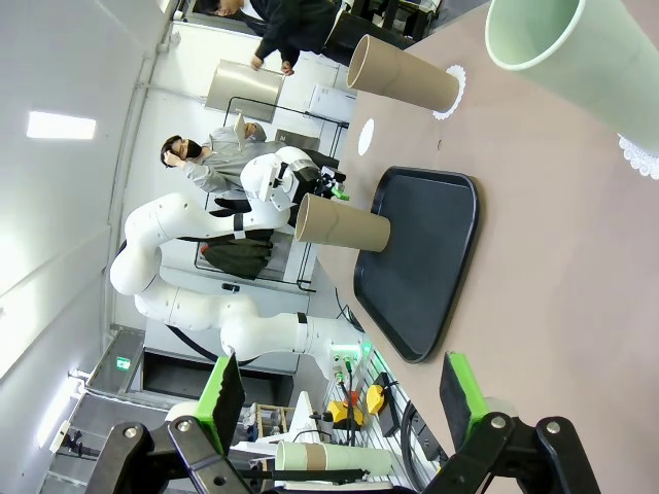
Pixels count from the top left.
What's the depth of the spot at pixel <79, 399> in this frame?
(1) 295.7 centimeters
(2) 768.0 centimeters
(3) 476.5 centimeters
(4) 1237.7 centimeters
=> (1) 295.7 centimeters
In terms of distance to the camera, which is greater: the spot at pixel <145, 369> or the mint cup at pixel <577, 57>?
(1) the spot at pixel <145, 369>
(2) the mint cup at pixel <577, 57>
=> (1) the spot at pixel <145, 369>
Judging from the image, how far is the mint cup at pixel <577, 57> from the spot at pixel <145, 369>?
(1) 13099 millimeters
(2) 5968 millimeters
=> (2) 5968 millimeters
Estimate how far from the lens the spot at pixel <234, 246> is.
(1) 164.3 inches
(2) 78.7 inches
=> (1) 164.3 inches
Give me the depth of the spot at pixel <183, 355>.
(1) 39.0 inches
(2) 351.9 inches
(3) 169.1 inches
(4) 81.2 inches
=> (3) 169.1 inches
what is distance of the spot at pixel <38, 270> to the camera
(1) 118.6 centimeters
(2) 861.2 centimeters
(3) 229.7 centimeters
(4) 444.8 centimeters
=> (3) 229.7 centimeters
